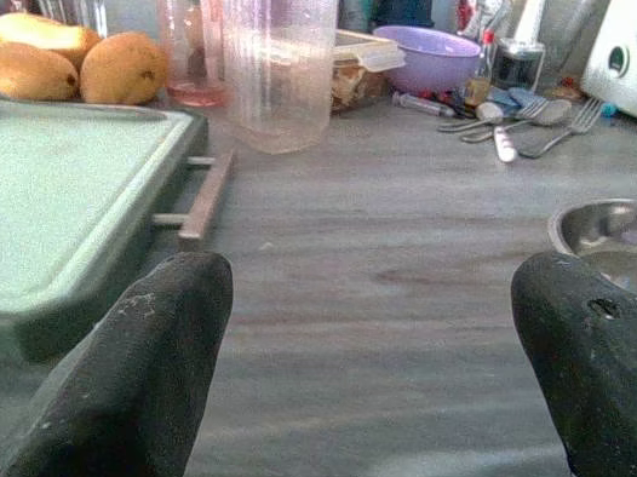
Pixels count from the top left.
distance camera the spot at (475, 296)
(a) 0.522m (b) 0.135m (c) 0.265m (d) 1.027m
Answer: (c)
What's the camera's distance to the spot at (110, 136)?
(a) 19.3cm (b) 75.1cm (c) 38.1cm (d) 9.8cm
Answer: (c)
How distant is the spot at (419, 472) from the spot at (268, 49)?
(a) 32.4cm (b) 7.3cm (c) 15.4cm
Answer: (a)
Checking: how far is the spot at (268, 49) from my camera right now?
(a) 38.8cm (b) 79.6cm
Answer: (a)
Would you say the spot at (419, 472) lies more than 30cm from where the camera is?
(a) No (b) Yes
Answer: (a)
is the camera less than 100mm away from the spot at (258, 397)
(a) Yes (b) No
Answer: (b)
